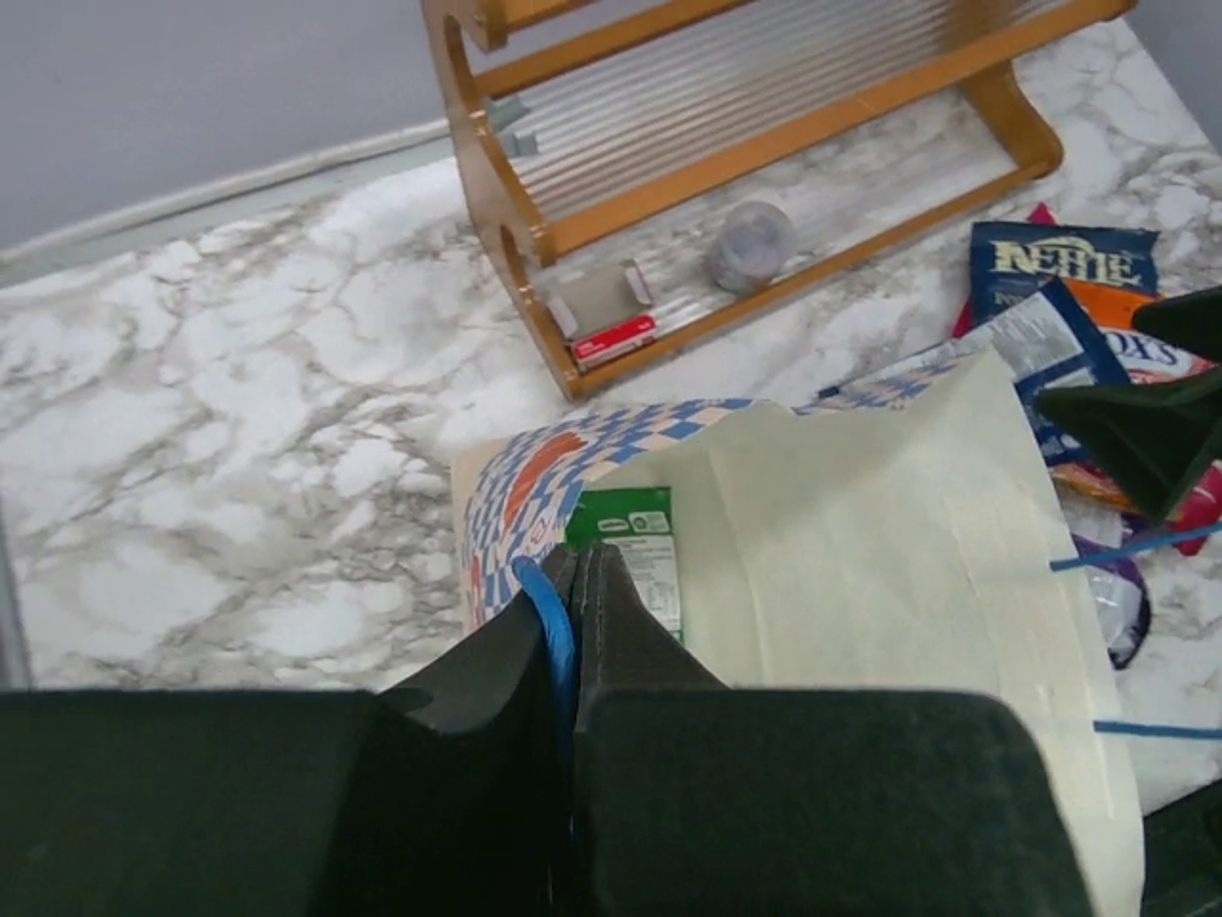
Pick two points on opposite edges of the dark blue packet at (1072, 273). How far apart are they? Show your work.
Physical size ≈ 14.5 cm
Endpoints: (970, 273), (1156, 273)
Size in the image = 1156 - 970 = 186 px
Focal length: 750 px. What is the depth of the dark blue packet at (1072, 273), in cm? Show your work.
Distance = focal length × physical size / size in the image = 750 × 14.5 / 186 = 58.5 cm
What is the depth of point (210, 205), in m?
0.635
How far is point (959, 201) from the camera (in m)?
0.644
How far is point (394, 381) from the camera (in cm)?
59.8
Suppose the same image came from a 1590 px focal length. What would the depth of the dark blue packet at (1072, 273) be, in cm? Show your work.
Distance = focal length × physical size / size in the image = 1590 × 14.5 / 186 = 124.0 cm
